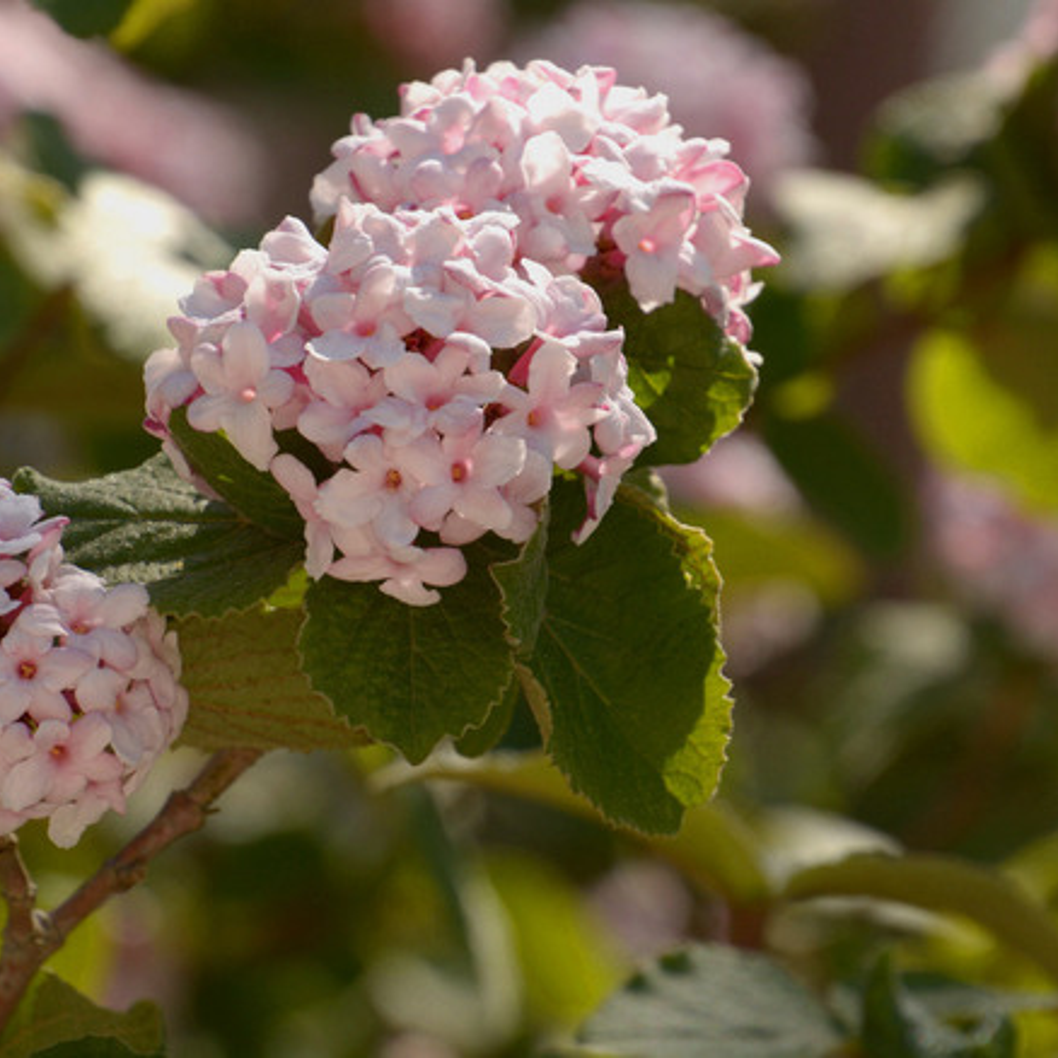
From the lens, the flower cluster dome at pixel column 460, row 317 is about forty-four centimetres away.
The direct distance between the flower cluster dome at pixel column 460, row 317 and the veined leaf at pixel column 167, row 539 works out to six centimetres.
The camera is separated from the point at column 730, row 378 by forty-eight centimetres.
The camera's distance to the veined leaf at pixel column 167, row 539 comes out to forty-seven centimetres.
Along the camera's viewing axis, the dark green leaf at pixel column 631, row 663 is forty-eight centimetres out.
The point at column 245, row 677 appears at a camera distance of forty-nine centimetres.
